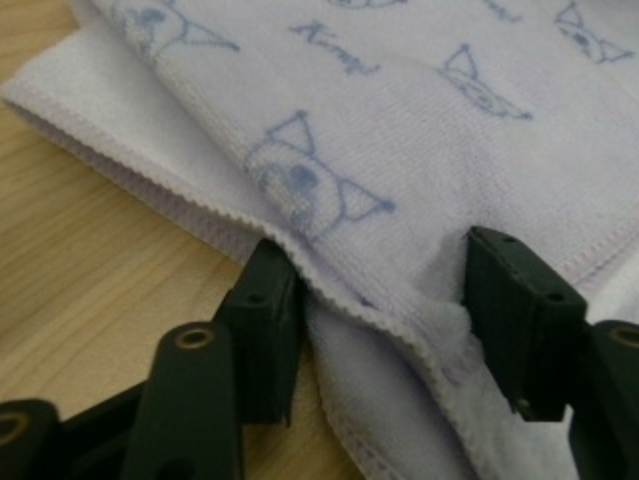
Estimate how far from the lens the surface at (612,137) is. Roughly is fine.
4in
In three-dimensional space, how far apart are the surface at (408,69) and the surface at (314,427)? Roughly is fine.
3in
Give an estimate of the distance between the surface at (272,243) and the surface at (612,137). Roughly is fine.
4in
